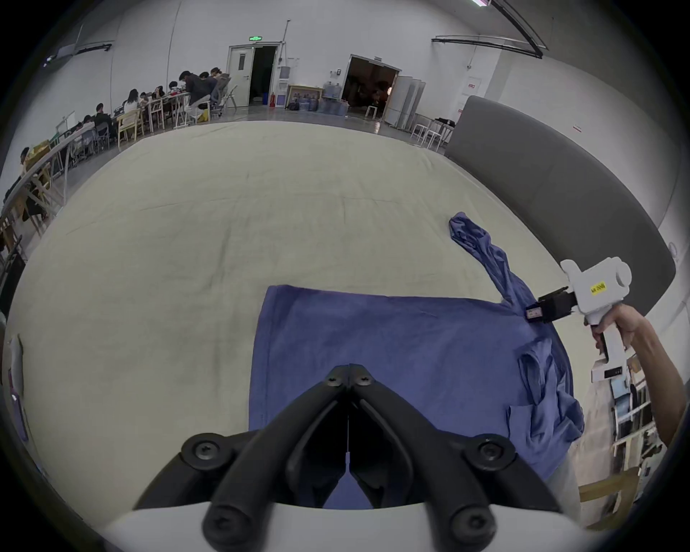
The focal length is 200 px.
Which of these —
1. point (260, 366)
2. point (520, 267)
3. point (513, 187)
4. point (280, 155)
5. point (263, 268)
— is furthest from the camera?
point (513, 187)

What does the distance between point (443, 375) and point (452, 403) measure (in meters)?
0.036

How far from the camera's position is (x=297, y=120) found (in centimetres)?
335.6

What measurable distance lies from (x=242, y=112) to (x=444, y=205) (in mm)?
5695

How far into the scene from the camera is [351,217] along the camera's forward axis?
14.15 inches

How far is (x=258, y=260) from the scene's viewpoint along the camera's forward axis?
0.832 feet

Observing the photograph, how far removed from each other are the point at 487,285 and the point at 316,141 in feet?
2.368

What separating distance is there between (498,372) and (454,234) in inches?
11.64

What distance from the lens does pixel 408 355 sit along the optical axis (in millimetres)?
213

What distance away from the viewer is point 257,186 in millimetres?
369

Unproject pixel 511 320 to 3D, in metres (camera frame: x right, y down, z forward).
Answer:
(0.294, 0.078, 0.281)

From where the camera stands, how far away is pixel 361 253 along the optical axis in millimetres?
304

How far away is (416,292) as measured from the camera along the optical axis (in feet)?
0.915

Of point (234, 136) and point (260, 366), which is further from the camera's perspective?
point (234, 136)

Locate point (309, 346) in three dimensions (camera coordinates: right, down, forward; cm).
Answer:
(-3.6, 7.1, 19.7)

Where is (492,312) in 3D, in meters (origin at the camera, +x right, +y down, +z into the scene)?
(0.247, 0.060, 0.284)

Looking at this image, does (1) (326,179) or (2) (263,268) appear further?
(1) (326,179)

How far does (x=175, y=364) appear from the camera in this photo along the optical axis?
0.148 meters

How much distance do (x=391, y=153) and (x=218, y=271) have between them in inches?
32.02

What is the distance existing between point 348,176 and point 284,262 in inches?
13.17

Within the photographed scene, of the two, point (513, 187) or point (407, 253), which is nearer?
point (407, 253)

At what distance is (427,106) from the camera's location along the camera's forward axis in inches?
204.04

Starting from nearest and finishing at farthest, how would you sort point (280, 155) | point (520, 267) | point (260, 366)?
point (260, 366), point (520, 267), point (280, 155)
